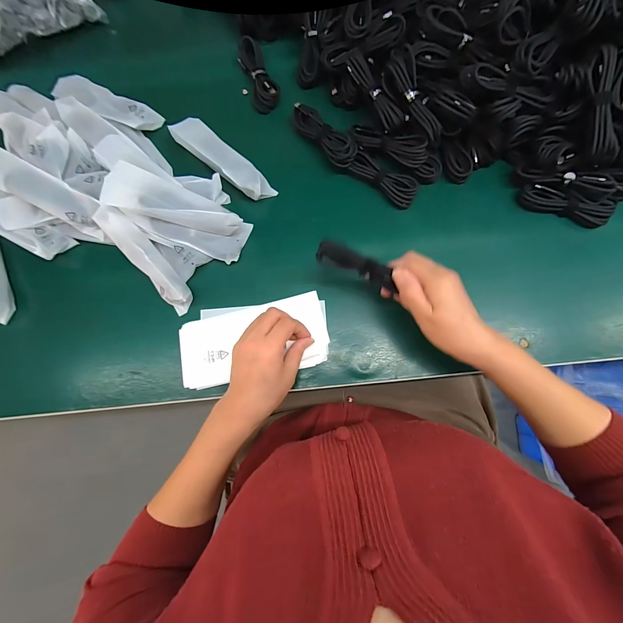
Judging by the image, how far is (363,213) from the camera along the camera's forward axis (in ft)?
1.44

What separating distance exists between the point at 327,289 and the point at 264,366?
14.1 cm

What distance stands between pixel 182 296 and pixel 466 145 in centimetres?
41.4

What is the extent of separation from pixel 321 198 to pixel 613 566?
425mm

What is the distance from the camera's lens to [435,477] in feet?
0.68

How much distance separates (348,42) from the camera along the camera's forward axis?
40.8 cm

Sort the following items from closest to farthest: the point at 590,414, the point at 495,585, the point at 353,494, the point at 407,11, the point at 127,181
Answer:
the point at 495,585, the point at 353,494, the point at 590,414, the point at 127,181, the point at 407,11

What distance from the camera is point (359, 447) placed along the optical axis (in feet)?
0.78

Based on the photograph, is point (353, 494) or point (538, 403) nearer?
point (353, 494)

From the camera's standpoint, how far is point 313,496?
0.674ft

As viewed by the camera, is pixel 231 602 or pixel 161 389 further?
pixel 161 389

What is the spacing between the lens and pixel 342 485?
0.21 m

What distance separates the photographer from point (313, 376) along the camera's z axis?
0.37 m

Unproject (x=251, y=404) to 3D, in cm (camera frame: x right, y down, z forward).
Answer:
(-6.0, 9.2, 29.8)

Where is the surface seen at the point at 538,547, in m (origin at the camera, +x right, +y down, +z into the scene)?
(0.129, 0.134, 0.171)

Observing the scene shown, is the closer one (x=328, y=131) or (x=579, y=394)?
(x=579, y=394)

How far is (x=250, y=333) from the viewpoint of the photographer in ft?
1.06

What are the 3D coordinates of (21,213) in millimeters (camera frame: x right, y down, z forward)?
(-367, -124, 383)

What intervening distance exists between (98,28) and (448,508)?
0.79 meters

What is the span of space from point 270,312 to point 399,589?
0.25 metres

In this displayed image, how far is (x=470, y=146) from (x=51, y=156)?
534mm

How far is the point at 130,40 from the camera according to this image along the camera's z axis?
486 mm

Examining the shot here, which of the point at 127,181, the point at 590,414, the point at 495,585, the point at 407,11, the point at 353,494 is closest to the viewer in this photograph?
the point at 495,585
